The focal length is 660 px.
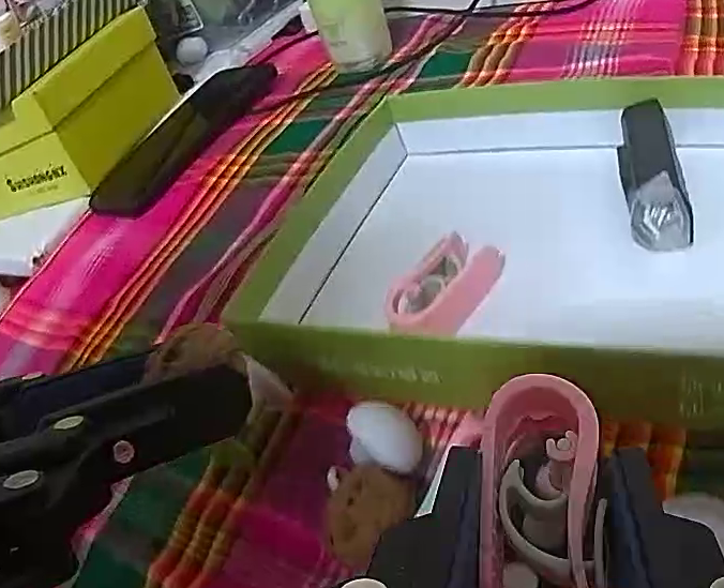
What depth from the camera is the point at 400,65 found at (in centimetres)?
43.2

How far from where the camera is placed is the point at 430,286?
23.4 centimetres

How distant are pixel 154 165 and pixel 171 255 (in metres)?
0.113

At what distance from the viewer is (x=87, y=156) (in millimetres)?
487

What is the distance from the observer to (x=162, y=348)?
0.574 ft

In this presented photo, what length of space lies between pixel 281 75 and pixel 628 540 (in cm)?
48.3

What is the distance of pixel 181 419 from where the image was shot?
0.481ft

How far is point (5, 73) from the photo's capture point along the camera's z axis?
43.8 cm

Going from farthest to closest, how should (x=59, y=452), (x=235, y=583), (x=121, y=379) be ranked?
(x=235, y=583) → (x=121, y=379) → (x=59, y=452)

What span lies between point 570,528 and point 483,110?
0.226m

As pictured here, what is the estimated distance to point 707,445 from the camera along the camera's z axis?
0.528 feet

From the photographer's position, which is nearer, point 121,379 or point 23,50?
point 121,379

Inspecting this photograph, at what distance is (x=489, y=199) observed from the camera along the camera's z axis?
0.278 metres

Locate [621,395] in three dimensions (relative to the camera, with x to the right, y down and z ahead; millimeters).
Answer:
(70, 28, 169)

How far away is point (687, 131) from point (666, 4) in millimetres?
186

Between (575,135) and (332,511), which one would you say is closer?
(332,511)

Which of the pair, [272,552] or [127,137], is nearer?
[272,552]

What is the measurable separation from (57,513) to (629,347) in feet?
0.443

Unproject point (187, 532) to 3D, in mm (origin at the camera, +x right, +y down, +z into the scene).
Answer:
(-65, 81, 216)

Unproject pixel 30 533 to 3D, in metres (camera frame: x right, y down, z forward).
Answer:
(-0.057, 0.038, 0.094)

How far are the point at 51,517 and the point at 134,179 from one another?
0.378m

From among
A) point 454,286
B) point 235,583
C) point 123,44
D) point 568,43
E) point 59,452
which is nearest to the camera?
point 59,452

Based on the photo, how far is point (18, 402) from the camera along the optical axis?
16.0cm
